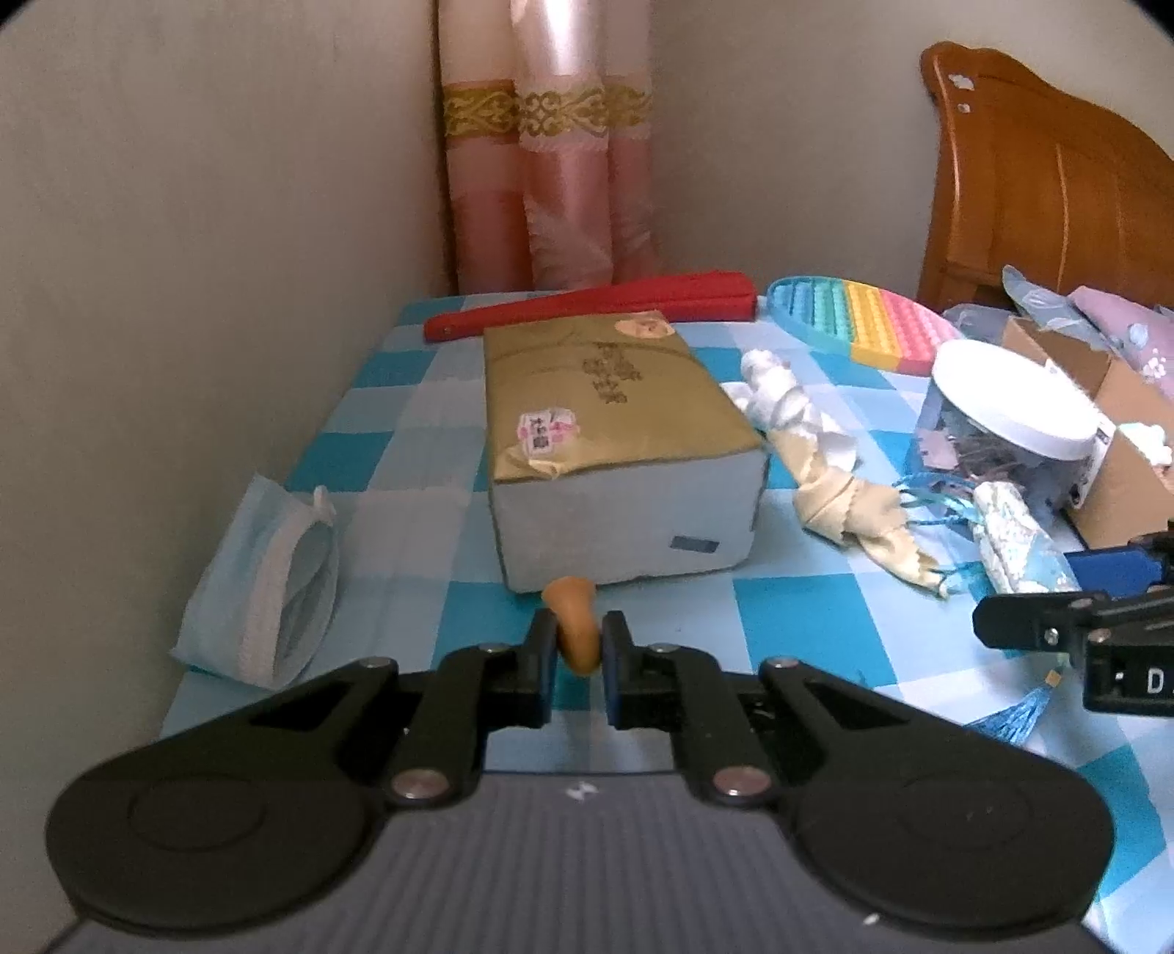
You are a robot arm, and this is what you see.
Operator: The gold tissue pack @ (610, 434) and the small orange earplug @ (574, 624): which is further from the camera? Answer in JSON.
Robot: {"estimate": "gold tissue pack"}
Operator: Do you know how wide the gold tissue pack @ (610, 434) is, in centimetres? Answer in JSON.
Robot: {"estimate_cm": 8.9}
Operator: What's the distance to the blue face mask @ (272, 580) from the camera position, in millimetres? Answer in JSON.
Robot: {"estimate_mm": 167}
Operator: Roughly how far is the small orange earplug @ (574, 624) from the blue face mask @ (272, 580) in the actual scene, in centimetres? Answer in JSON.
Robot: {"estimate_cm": 10.9}
